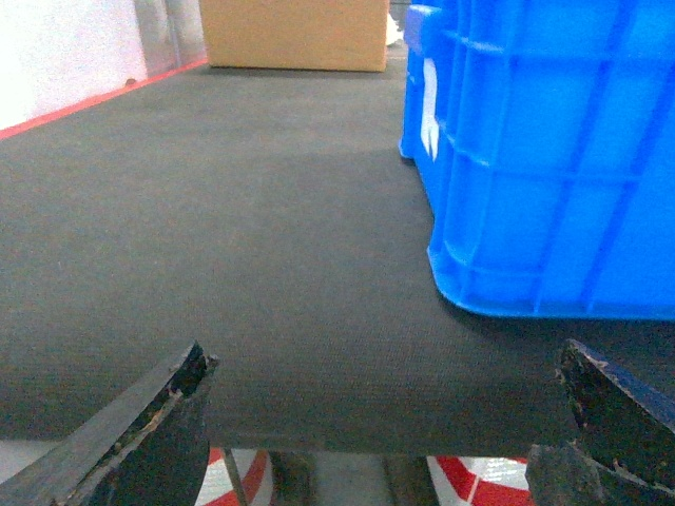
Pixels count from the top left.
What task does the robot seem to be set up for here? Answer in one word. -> Handling
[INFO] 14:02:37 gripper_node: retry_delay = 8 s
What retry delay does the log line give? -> The retry delay is 8 s.
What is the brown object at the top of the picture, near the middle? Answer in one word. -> Box
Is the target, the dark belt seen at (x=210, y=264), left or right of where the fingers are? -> left
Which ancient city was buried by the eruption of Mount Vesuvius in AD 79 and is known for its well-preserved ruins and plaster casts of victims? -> Pompeii
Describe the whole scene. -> A dark, flat surface runs away from the camera, with a large blue plastic container on the right and a brown object in the background. Two dark gripper fingers reach in from the bottom corners. Red and white shapes can be seen below the near edge of the surface.
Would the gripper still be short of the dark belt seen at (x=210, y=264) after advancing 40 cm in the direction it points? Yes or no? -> no
